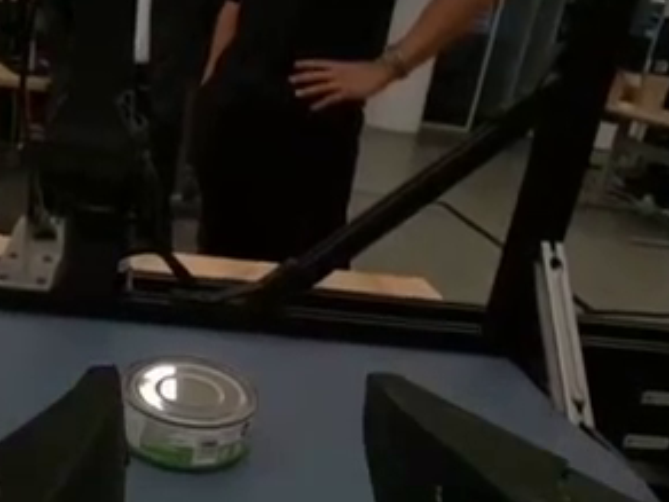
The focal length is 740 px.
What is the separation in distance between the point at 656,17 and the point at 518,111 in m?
4.686

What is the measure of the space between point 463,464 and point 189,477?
359 millimetres

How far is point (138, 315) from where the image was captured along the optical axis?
597 mm

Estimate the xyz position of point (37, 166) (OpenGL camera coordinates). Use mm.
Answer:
(-220, 64, -525)

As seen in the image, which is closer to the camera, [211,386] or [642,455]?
[211,386]

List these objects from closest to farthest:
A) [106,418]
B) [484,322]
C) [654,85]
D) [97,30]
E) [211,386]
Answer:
[106,418] < [211,386] < [97,30] < [484,322] < [654,85]

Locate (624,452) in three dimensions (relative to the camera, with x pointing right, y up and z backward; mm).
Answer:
(263, -189, -744)

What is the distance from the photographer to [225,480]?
0.417 m

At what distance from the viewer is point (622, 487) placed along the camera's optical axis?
0.511 metres

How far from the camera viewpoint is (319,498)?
42.3 cm

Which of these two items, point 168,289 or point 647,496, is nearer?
point 647,496

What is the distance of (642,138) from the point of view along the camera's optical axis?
497.9 centimetres

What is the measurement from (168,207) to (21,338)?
16.8 centimetres

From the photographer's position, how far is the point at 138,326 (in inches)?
22.87

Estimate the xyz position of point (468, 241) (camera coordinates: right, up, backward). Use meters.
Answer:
(0.617, 0.040, -3.760)

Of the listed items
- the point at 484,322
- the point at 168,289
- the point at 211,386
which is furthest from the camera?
the point at 484,322

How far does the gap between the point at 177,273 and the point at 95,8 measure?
0.238m

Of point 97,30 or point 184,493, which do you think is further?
point 97,30

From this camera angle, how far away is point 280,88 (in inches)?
46.45

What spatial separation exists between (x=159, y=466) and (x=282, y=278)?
0.245 meters

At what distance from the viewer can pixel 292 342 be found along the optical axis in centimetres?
61.6

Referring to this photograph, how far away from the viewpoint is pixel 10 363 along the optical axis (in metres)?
0.483

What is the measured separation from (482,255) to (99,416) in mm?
3559
